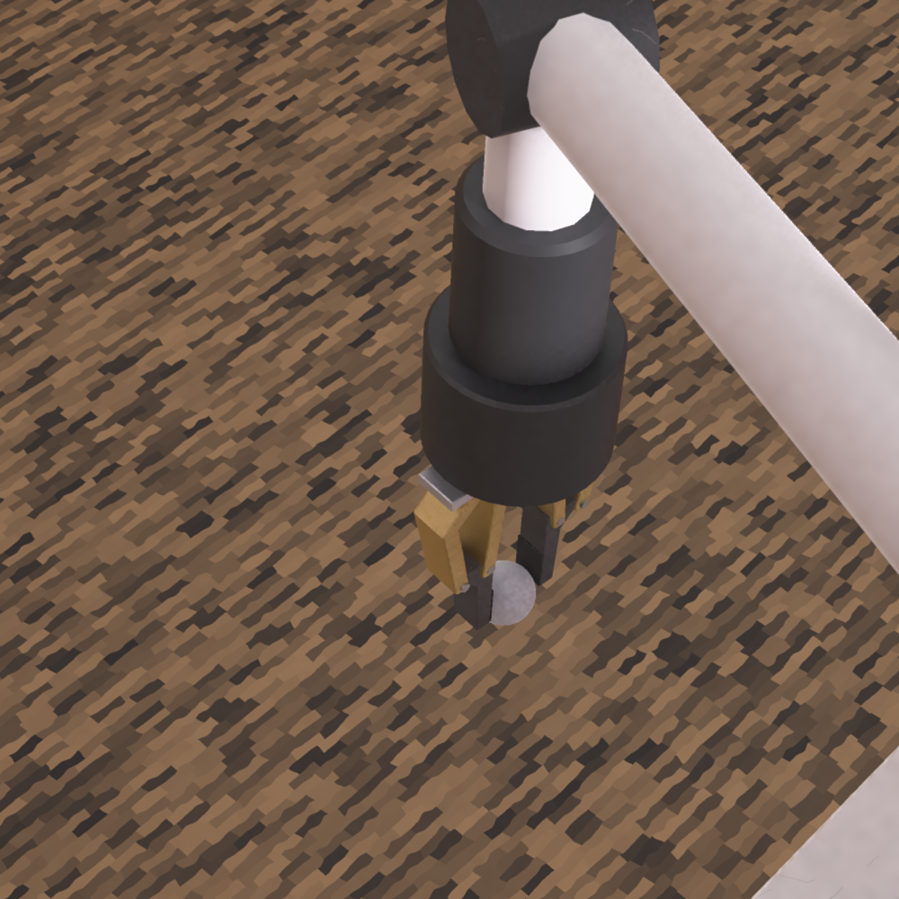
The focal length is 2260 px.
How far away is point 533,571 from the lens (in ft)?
3.344

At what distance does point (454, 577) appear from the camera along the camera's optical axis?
954 millimetres

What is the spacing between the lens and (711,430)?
8.038 ft

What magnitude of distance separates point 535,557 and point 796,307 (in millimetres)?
390

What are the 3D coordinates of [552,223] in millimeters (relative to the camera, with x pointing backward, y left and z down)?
(-818, -37, -82)

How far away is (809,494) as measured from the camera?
2.386 meters

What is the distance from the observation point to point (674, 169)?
689mm

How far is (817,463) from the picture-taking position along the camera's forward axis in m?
0.621

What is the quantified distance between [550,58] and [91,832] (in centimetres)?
147.2

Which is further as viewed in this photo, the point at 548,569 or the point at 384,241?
the point at 384,241

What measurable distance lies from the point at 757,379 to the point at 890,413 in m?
0.052

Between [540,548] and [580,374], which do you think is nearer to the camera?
[580,374]

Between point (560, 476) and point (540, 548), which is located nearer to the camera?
point (560, 476)

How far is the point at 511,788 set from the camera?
2126 mm

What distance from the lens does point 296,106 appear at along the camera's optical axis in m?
2.828

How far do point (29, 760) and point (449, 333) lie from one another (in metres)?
1.364

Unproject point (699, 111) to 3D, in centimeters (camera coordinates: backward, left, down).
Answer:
(-283.1, -31.4, -42.4)
